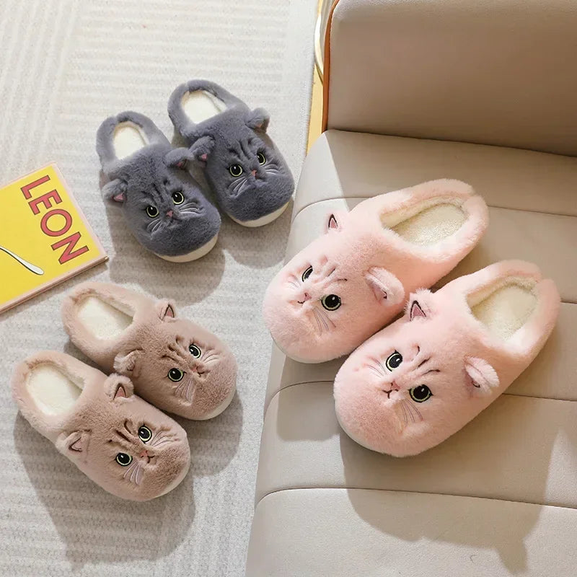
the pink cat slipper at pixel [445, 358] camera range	37.7 in
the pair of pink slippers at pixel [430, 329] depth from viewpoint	38.2 in
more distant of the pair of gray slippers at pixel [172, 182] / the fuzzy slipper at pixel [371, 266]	the pair of gray slippers
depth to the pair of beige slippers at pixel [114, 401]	45.1 in
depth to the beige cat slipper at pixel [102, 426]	44.5 in
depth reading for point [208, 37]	57.8 in
